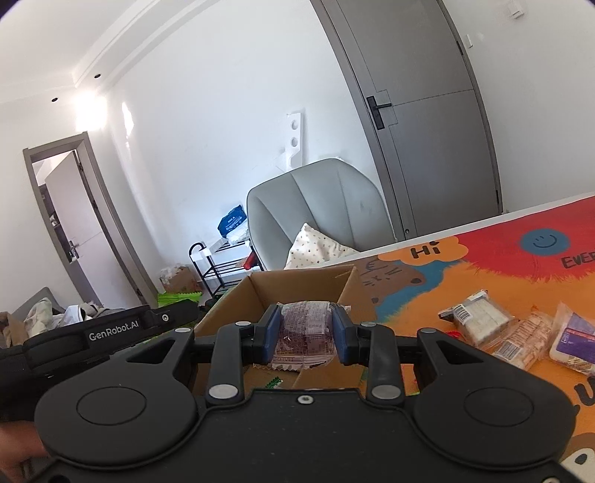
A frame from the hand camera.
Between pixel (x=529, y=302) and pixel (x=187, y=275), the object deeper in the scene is pixel (x=187, y=275).
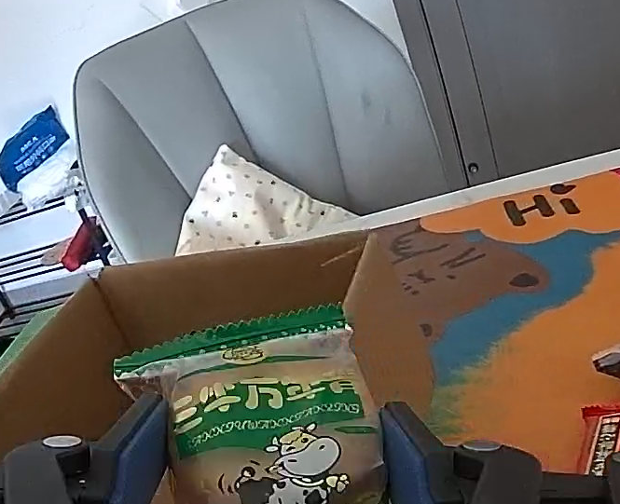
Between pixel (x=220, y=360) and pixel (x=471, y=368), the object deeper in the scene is pixel (x=471, y=368).
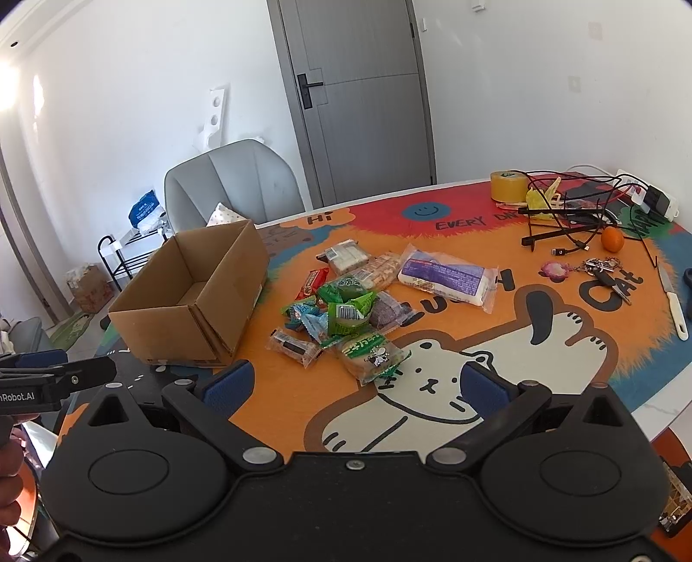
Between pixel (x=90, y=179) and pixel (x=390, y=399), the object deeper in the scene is pixel (x=90, y=179).
